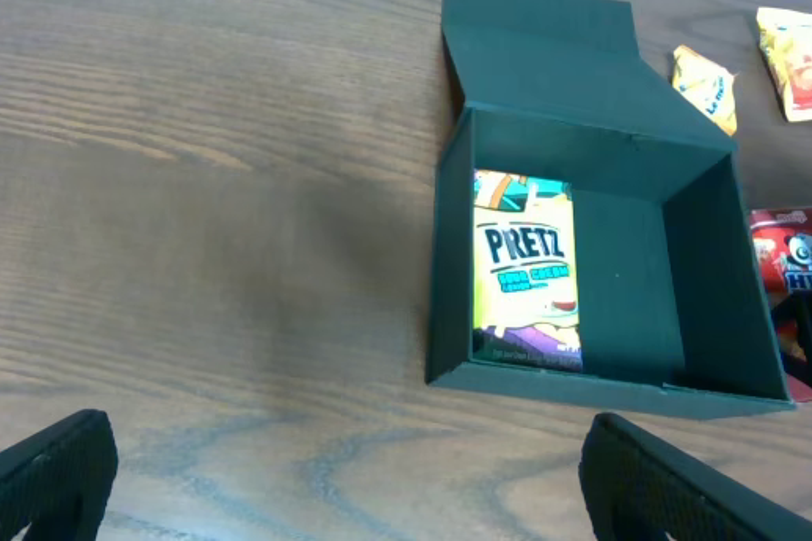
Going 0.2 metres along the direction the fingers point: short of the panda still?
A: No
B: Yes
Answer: B
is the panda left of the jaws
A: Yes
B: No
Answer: B
